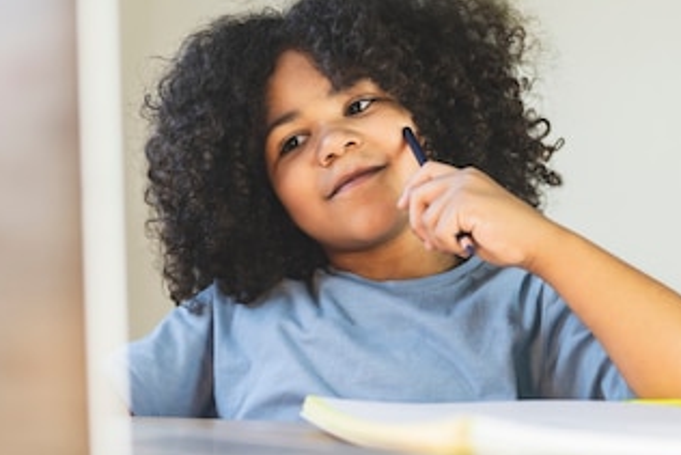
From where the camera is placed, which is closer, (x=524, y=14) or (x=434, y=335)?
(x=434, y=335)

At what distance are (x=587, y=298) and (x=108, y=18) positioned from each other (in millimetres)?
856

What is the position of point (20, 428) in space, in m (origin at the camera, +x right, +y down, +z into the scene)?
(-0.07, 0.04, 0.26)

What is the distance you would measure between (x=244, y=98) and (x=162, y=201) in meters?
0.21

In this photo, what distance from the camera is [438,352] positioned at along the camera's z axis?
4.26 ft

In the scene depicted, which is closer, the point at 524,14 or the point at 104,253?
the point at 104,253

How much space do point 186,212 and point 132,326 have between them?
1.21m

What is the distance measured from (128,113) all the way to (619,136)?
3.61 ft

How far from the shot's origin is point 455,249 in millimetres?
1107

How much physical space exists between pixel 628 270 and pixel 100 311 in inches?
35.1

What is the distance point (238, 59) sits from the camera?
63.6 inches

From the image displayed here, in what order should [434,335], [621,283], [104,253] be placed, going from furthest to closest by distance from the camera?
1. [434,335]
2. [621,283]
3. [104,253]

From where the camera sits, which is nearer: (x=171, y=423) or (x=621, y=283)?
(x=171, y=423)

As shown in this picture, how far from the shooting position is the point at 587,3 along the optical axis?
9.09 ft

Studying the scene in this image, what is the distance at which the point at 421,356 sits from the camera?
51.0 inches

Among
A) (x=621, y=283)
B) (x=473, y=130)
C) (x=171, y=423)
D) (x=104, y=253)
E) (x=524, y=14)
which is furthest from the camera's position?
(x=524, y=14)

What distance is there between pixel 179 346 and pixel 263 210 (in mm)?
268

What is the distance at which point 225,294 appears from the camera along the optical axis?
1.49m

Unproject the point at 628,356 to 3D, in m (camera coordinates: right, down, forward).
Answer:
(0.24, 0.11, 1.03)

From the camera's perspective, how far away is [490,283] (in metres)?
1.38

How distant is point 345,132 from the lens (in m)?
1.50

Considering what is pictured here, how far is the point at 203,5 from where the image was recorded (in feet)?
9.62

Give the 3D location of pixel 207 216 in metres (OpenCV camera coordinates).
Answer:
(-0.17, -0.01, 1.60)
